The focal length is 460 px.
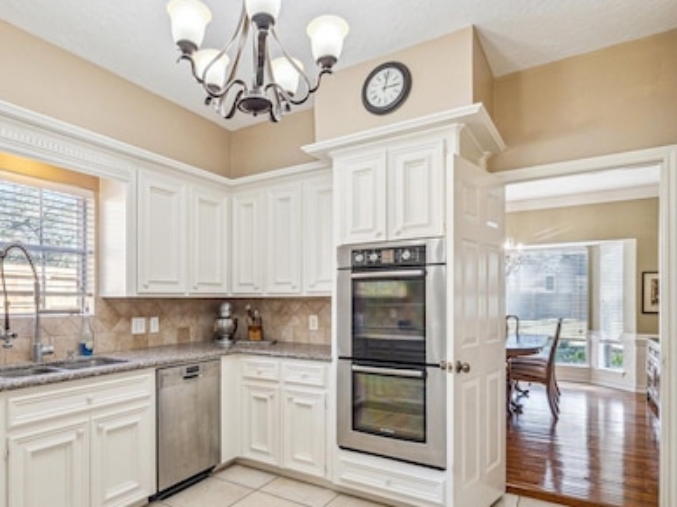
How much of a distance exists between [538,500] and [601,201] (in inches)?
209

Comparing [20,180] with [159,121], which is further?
[159,121]

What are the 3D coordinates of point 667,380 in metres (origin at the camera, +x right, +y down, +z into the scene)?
(1.79, 0.73, 2.86)

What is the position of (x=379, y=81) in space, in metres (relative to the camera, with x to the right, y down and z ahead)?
(0.22, -1.07, 3.12)

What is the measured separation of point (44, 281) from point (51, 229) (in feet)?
1.16

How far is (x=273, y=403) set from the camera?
3.21 m

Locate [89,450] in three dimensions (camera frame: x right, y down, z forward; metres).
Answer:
(-1.33, 1.05, 2.23)

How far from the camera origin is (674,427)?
281 cm

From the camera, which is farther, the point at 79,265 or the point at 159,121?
the point at 159,121

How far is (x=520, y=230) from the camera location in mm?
7706

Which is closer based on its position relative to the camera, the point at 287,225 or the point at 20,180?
the point at 20,180

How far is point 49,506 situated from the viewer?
2.01m

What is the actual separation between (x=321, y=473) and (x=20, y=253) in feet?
7.89

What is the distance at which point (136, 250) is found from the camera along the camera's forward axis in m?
2.99

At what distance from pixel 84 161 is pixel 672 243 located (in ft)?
11.1

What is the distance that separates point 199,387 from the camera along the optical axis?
2992 mm

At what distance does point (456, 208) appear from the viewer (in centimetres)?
260

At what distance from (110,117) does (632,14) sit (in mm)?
3152

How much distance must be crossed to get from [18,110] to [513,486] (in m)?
3.75

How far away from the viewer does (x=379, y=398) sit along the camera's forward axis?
285 centimetres

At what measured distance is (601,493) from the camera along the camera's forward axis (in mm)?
3117
